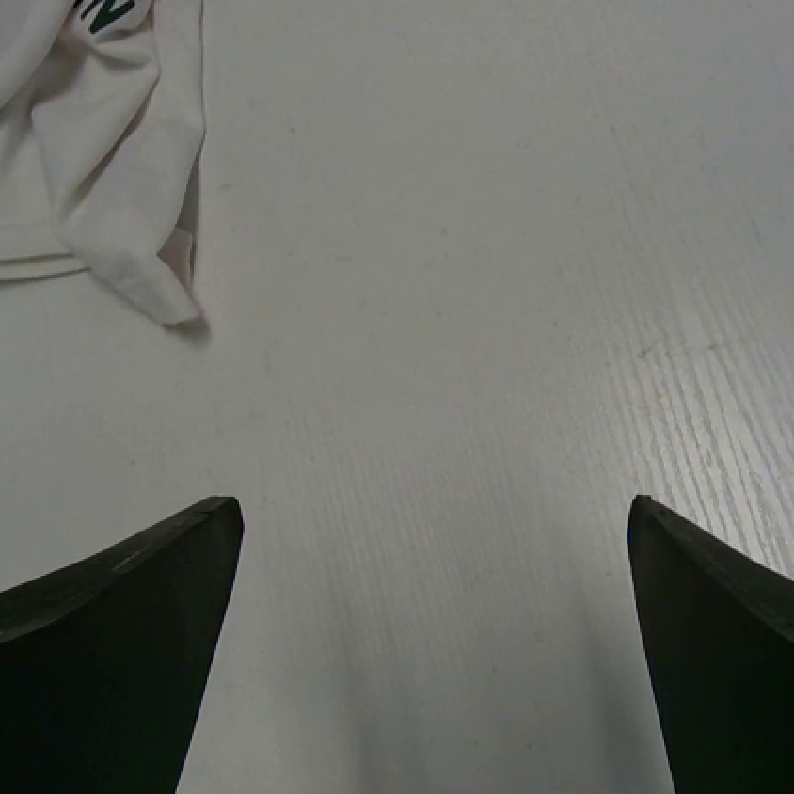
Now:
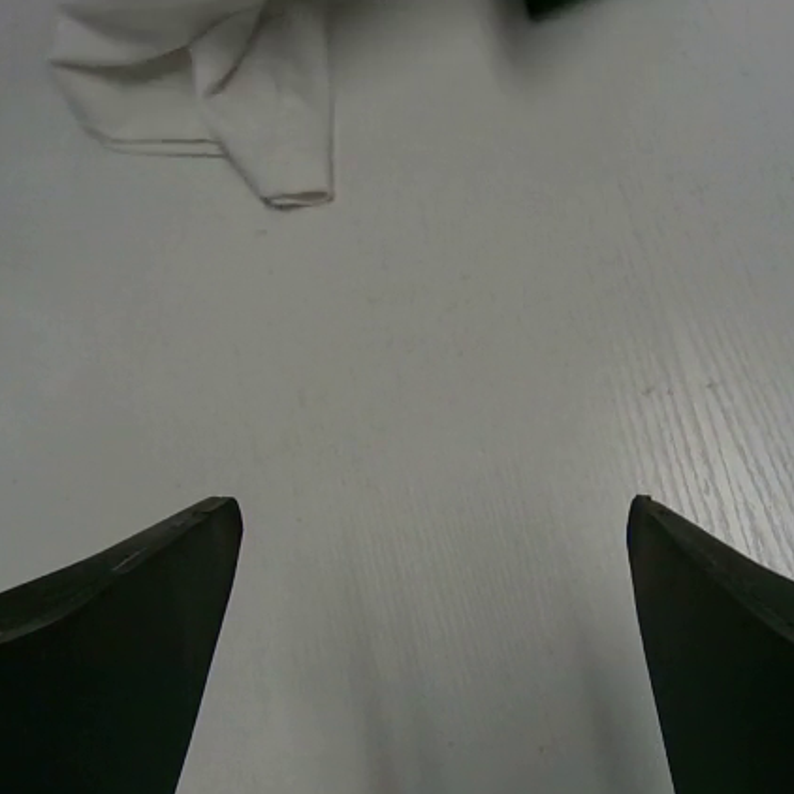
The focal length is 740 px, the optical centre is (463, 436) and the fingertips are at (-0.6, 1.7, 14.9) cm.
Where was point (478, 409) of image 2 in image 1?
[459, 375]
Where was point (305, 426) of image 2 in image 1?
[272, 396]
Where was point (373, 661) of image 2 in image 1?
[349, 652]
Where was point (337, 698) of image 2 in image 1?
[311, 692]
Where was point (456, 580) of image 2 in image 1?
[436, 562]
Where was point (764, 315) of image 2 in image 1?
[772, 269]
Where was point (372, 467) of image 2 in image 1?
[344, 440]
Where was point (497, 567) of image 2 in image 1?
[481, 547]
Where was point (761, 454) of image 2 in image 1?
[768, 421]
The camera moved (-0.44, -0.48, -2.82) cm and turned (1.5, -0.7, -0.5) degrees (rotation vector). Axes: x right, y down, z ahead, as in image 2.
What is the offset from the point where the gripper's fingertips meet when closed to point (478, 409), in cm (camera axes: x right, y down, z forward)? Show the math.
Match in image 1: (459, 375)
Lens distortion: small, but the parallax is too slight for a reliable depth
Depth by eye: about 34.5 cm
Right of the camera = (x - centre x) * depth / focal length = (478 - 463) * 34.5 / 740 = 0.7 cm
Down from the camera = (y - centre y) * depth / focal length = (409 - 436) * 34.5 / 740 = -1.3 cm
From the fingertips = (right, down, depth) - fingertips = (0.7, -1.3, 34.5) - (-0.6, 1.7, 14.9) = (1.3, -3.0, 19.6) cm
Between the fingers? no
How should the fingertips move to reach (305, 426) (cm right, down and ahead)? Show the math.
Match in image 1: (272, 396)
Lens distortion: small
Without the rotation = (272, 396) rotated by (-1.5, 0.7, 0.5) degrees = (282, 414)
Parallax in x = 282 - 305 = -23 px
Pixels from centre = 282 - 463 = -181 px
Depth = (focal length * move right - pixels from centre * move ahead) / parallax = (740 * (-0.44) - (-181) * (-2.82)) / (-23) = (-325.6 - 510.42) / (-23) = -836.02 / (-23) = 36.3 cm
Right of the camera = (x - centre x) * depth / focal length = (305 - 463) * 36.3 / 740 = -7.8 cm
Down from the camera = (y - centre y) * depth / focal length = (426 - 436) * 36.3 / 740 = -0.5 cm
From the fingertips = (right, down, depth) - fingertips = (-7.8, -0.5, 36.3) - (-0.6, 1.7, 14.9) = (-7.2, -2.2, 21.4) cm
Between the fingers? no
